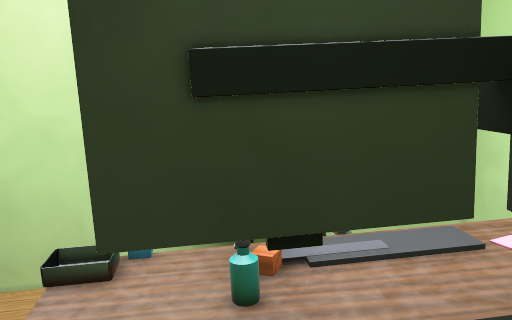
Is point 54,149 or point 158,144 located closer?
point 158,144

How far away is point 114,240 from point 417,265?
75.6 centimetres

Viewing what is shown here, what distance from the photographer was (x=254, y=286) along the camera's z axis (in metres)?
0.91

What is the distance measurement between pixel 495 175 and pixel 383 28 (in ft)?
8.19

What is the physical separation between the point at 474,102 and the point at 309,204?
27.4 cm

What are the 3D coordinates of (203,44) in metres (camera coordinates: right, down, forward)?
(-0.067, -0.146, 0.568)

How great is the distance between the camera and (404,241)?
1.18 meters

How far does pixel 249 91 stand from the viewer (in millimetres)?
569

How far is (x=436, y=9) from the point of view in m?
0.60

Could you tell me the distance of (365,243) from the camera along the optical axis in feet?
3.84

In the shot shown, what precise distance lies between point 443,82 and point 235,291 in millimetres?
565

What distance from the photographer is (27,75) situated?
255.2 centimetres

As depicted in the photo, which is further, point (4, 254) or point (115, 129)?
point (4, 254)

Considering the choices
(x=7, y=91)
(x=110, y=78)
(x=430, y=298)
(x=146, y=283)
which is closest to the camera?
(x=110, y=78)

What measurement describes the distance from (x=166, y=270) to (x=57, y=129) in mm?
1838

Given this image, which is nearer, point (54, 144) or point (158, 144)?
point (158, 144)

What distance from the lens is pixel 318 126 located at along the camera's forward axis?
1.990 feet

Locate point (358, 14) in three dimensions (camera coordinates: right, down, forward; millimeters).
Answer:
(135, -191, 589)

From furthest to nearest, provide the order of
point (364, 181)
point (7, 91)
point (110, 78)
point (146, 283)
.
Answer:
point (7, 91) > point (146, 283) > point (364, 181) > point (110, 78)

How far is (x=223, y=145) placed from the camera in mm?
593

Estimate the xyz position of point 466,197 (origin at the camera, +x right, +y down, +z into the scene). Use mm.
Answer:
(308, 55, 655)

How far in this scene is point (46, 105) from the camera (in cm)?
259.3

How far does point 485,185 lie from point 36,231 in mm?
2786
